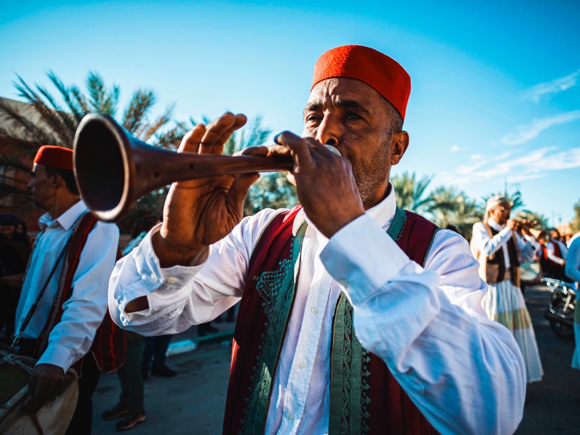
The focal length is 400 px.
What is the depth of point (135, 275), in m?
0.752
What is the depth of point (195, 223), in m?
0.709
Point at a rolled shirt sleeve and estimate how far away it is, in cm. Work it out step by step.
Location: (184, 283)
Edge pixels: (111, 316), (282, 210)
Span in the image = √((282 - 111)² + (316 - 210)²) = 201 px
True span ≈ 39.5 cm
Distance from the camera = focal length × true span / span in the image = 400 × 39.5 / 201 = 78.6 cm
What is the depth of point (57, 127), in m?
4.184
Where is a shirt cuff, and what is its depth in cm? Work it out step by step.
Location: (362, 258)
Edge pixels: (343, 289), (381, 228)
Span in the image = √((381 - 343)² + (289 - 228)²) = 72 px
True span ≈ 10.5 cm
Distance from the camera = focal length × true span / span in the image = 400 × 10.5 / 72 = 58.3 cm
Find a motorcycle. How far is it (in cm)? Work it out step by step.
Location: (561, 308)
Edge pixels: (557, 279), (564, 339)
Span in the image = √((564 - 557)² + (339 - 279)²) = 60 px
True span ≈ 54.8 cm
Distance from the camera = focal length × true span / span in the image = 400 × 54.8 / 60 = 365.3 cm
